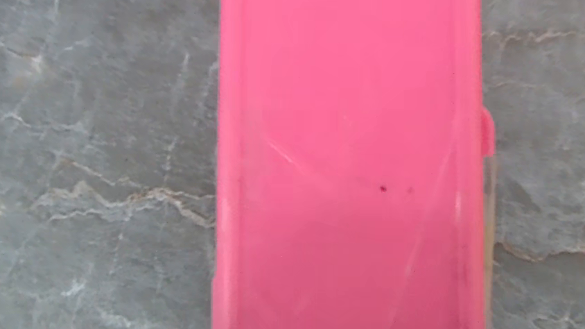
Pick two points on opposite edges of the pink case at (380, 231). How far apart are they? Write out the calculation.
True size ≈ 4.6 cm
Edge pixels: (216, 228), (484, 233)
Size in the image = sqrt((484 - 216)^2 + (233 - 228)^2) = 268 px
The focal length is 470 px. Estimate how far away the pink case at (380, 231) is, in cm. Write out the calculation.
Depth = focal length * true size / size in the image = 470 * 4.6 / 268 = 8.1 cm
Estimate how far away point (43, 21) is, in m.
0.129
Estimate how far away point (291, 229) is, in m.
0.079
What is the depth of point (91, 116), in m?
0.127
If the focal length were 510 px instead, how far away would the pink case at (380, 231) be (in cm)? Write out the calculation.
Depth = focal length * true size / size in the image = 510 * 4.6 / 268 = 8.8 cm
